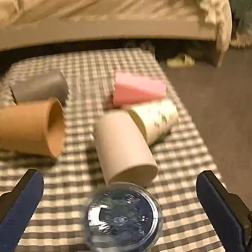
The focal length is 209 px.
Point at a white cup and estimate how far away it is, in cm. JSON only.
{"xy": [123, 150], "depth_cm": 25.0}
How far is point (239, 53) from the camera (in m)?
1.816
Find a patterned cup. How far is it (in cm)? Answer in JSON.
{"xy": [156, 116], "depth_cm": 30.7}
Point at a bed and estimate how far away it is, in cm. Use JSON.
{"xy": [100, 8], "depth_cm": 114.2}
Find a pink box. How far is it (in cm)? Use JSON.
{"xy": [139, 90], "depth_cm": 36.5}
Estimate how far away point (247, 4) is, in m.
2.627
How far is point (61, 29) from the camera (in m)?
1.160
